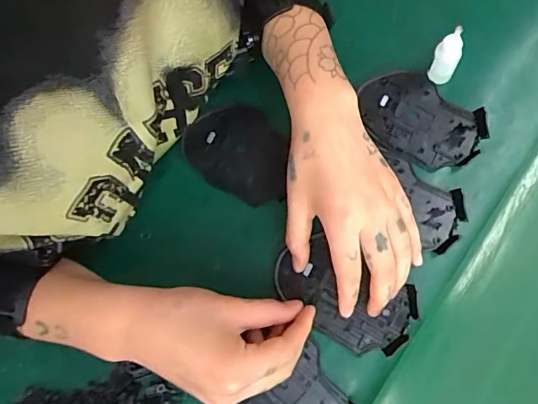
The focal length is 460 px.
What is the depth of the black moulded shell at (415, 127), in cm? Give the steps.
Opposite edges: (360, 86), (478, 153)
Physical size ≈ 12.2 cm
Size in the image = sqrt((478 - 360)^2 + (153 - 86)^2) = 136 px
Distance from the camera = focal length * physical size / size in the image = 460 * 12.2 / 136 = 41.3 cm
